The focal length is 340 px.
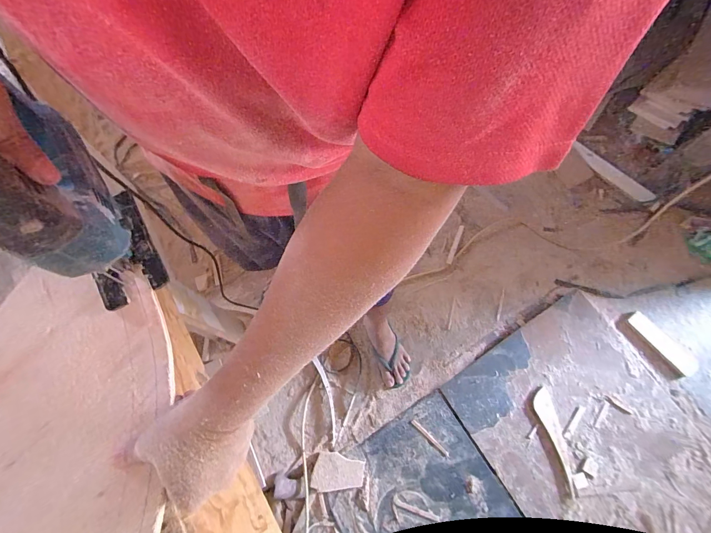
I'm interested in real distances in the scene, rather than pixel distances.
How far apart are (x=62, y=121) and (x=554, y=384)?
50.10 inches

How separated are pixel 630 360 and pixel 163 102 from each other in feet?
4.49

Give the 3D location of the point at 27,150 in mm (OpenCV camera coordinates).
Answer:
(-228, -80, 237)

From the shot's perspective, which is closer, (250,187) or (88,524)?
(88,524)

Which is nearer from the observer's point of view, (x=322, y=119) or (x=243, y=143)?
(x=322, y=119)

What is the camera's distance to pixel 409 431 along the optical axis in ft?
3.39

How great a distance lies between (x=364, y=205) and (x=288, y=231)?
0.35 metres

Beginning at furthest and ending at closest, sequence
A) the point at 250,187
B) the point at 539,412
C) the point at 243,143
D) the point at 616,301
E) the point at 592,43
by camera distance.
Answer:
1. the point at 616,301
2. the point at 539,412
3. the point at 250,187
4. the point at 243,143
5. the point at 592,43

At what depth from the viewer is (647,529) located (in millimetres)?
917

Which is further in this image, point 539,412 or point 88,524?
point 539,412

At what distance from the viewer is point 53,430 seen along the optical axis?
0.33 metres

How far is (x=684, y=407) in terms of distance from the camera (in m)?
1.02

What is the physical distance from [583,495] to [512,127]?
121.2 centimetres

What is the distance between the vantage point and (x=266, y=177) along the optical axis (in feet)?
1.11

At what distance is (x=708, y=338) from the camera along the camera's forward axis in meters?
1.08

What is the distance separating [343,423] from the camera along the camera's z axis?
41.43 inches

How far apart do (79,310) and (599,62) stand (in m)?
0.48

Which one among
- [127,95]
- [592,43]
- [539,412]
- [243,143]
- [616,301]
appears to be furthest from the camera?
[616,301]

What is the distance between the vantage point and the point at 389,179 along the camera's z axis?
203 mm

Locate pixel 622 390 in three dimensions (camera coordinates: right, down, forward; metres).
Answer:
(0.824, 0.382, 1.050)

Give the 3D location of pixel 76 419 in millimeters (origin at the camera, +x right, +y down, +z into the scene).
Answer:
(-270, 148, 330)

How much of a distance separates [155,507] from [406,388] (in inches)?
33.86

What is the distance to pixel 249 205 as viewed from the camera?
46.3 cm
